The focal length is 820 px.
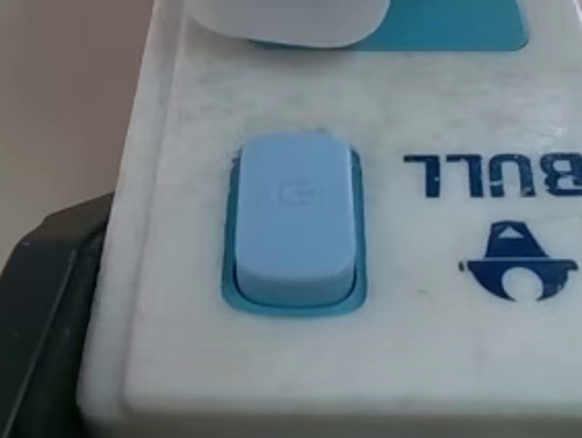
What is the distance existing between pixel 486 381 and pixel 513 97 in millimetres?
35

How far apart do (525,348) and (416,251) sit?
0.01 metres

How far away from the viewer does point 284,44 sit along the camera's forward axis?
96 millimetres

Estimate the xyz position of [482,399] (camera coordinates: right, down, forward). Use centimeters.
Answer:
(1.6, 1.5, 7.0)

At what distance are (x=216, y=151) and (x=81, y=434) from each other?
3.1 centimetres

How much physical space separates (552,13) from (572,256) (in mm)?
38

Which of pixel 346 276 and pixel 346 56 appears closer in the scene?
pixel 346 276

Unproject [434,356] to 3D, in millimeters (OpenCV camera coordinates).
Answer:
(13, 12, 72)

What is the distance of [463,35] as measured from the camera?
0.10 meters

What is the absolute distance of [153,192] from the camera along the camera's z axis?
82 millimetres

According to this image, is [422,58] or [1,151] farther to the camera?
[1,151]

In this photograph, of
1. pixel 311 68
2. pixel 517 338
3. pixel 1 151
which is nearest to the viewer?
pixel 517 338

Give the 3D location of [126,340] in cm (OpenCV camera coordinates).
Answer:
(-1.4, 1.1, 7.2)

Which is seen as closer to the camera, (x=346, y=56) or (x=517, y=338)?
(x=517, y=338)

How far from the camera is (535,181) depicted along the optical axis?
83 millimetres

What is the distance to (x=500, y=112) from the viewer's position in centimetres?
9.0

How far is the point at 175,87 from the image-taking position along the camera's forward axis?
0.302 feet

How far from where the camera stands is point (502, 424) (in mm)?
70

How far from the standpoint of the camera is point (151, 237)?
78mm

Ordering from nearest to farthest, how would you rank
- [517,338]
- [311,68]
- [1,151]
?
[517,338]
[311,68]
[1,151]

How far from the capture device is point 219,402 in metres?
0.07

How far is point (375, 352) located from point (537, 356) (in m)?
0.01
